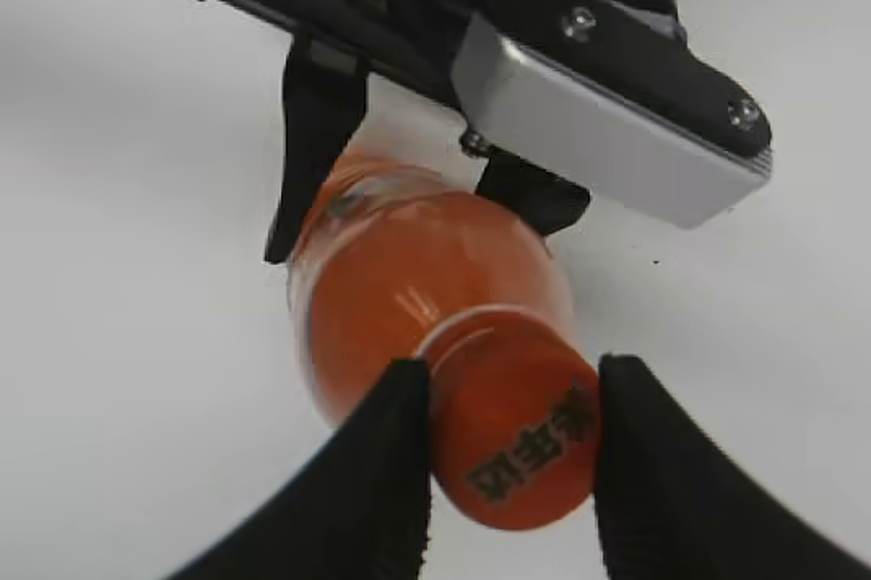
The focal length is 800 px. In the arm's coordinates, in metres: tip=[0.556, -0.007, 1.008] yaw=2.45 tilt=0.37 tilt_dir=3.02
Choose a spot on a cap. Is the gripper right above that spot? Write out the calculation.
Cap: at (520, 441)
Where the gripper would land: (516, 424)
Error right in the image ≈ -0.003 m
Error up in the image ≈ 0.002 m
Image right, in the arm's axes = (cos(yaw), sin(yaw)) = (cos(2.45), sin(2.45)) = (-0.770, 0.638)
Image up, in the arm's axes = (-sin(yaw), cos(yaw)) = (-0.638, -0.770)
Move = error right * image right + error up * image up = -0.003 * (-0.770, 0.638) + 0.002 * (-0.638, -0.770) = (0.001, -0.003) m
Goal = tip + move = (0.556, -0.007) + (0.001, -0.003) = (0.557, -0.010) m
Length of the move = sqrt(0.001^2 + (-0.003)^2) = 0.003 m
Lined up (within 0.02 m)? 0.003 < 0.02, so yes
